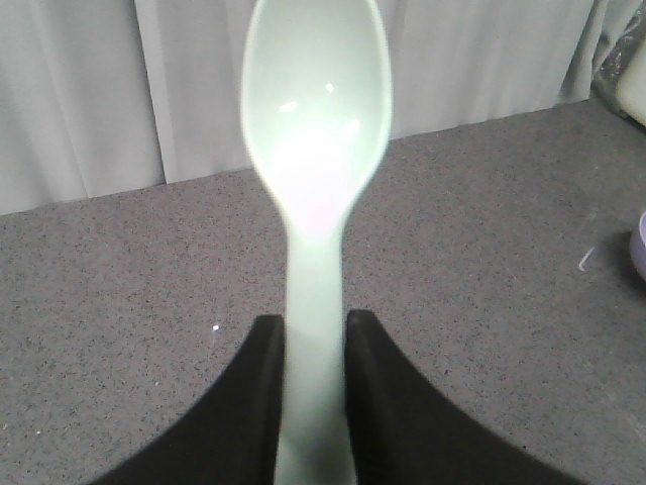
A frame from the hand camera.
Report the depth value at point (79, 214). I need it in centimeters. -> About 66.9 cm.
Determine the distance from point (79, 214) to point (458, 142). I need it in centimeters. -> About 58.8 cm.
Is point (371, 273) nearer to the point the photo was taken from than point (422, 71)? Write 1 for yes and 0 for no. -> 1
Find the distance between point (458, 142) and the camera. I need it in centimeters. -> About 82.4 cm.
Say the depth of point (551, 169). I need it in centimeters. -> About 78.9 cm.
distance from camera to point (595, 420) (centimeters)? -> About 51.1 cm.
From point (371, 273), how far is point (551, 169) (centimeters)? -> About 37.3 cm.
